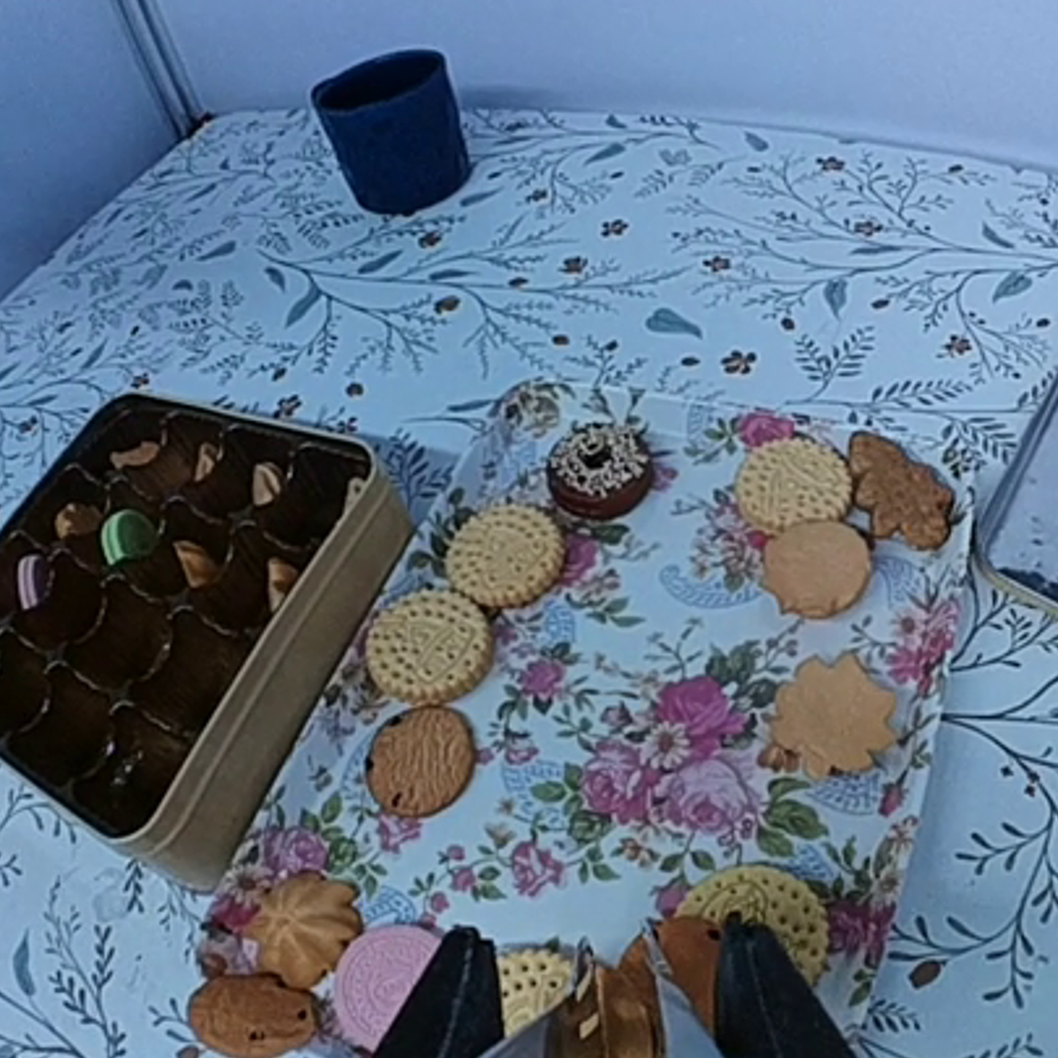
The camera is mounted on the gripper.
Operator: For a loop over y counting up from 0 in top-left-origin pixel coordinates, which is reached first, the orange cookie at [816, 562] or the brown cookie at [421, 764]?
Robot: the orange cookie
Operator: From the camera's view, does putting your hand on the left side of the orange cookie at [816, 562] and pushing move the orange cookie at [816, 562] toward the brown cookie at [421, 764]?
Robot: no
Operator: Which of the orange cookie at [816, 562] or the brown cookie at [421, 764] would a wiper moving upward from the image's bottom border reach sooner?
Robot: the brown cookie
Operator: If the brown cookie at [421, 764] were moved halfway toward the golden cookie at [792, 479], would it then be right of the golden cookie at [792, 479] in the camera's view?
Robot: no
